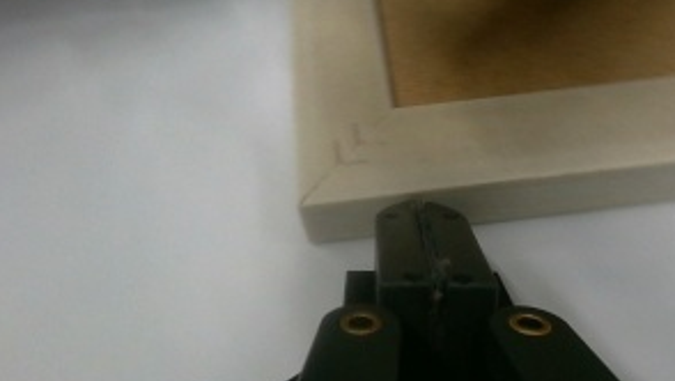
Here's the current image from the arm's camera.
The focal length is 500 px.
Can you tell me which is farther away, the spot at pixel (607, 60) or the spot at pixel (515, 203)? spot at pixel (607, 60)
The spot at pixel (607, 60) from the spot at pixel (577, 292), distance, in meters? 0.079
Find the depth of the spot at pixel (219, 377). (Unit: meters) 0.125
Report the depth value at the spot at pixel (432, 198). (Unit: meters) 0.118
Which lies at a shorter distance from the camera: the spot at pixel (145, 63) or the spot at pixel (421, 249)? spot at pixel (421, 249)
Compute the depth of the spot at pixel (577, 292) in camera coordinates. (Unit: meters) 0.125
